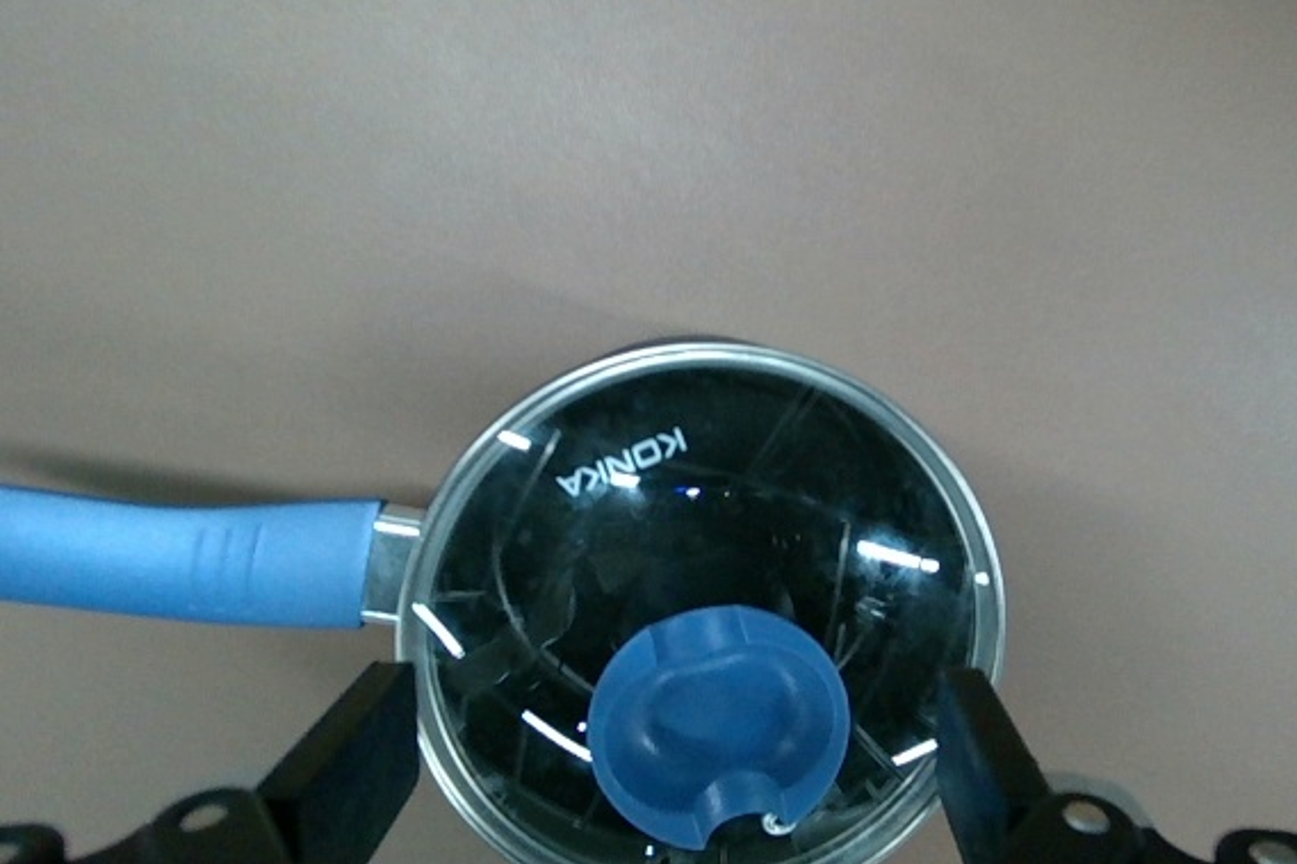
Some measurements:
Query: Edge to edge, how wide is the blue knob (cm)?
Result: 6 centimetres
